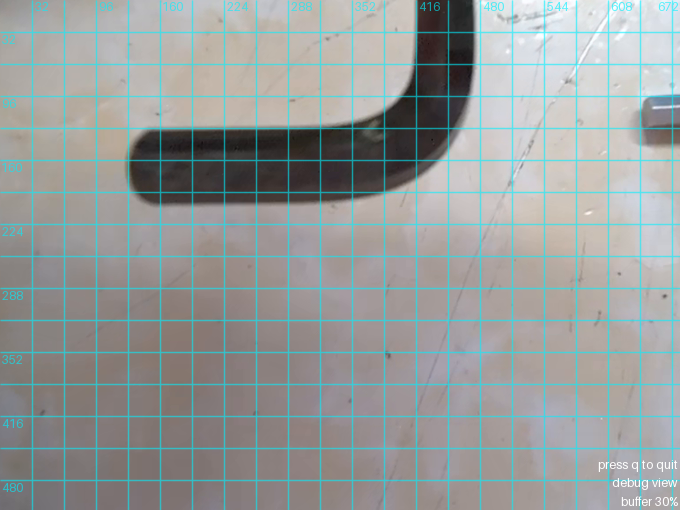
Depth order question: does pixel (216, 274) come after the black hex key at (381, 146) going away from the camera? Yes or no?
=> yes
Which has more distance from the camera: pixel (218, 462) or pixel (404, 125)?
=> Comparing pixel (218, 462) and pixel (404, 125), the more distant object is pixel (218, 462).
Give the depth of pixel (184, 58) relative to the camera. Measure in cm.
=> By my estimate, pixel (184, 58) is 17.9 cm from the camera.
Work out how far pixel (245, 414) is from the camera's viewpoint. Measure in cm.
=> The range from the camera to pixel (245, 414) is 17.2 cm.
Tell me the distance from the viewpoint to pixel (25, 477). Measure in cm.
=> The range from the camera to pixel (25, 477) is 18.1 cm.
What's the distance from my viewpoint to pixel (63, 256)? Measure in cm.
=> The camera sees pixel (63, 256) at a depth of 18.2 cm.
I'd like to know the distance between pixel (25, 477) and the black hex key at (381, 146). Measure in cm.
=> Straight-line distance, pixel (25, 477) to the black hex key at (381, 146): 15.0 cm.
